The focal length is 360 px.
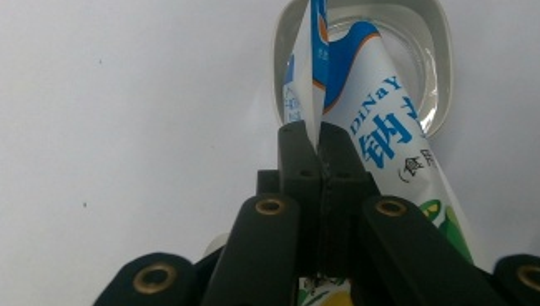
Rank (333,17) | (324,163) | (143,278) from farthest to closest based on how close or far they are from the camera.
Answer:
(333,17) → (324,163) → (143,278)

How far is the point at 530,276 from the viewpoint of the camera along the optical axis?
59mm

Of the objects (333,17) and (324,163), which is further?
(333,17)

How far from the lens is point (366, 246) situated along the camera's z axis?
0.247ft

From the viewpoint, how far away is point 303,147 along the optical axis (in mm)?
109

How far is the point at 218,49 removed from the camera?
10.85 inches

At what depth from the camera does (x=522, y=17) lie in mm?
234

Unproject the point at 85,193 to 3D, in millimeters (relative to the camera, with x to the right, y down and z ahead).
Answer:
(-143, 32, 285)

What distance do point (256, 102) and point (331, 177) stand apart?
183 mm

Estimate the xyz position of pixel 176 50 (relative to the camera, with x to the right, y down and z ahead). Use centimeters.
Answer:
(-7.1, -7.9, 28.2)

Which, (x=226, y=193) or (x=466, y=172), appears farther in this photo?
(x=226, y=193)

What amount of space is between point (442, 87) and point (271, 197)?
0.103 metres

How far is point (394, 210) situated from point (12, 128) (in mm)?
332

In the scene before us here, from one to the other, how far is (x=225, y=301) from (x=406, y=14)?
149 mm

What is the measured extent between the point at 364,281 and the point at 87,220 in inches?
10.30

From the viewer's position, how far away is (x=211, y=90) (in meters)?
0.273

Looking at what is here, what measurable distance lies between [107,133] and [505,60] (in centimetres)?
29.3

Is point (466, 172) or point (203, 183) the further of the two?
point (203, 183)

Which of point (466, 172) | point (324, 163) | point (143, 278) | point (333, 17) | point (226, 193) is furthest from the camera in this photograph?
point (226, 193)

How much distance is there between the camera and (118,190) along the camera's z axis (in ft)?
0.918

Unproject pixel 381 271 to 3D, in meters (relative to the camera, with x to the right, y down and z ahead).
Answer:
(0.021, 0.023, 0.068)

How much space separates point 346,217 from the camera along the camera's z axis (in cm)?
8.7

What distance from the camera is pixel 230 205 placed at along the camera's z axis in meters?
0.261
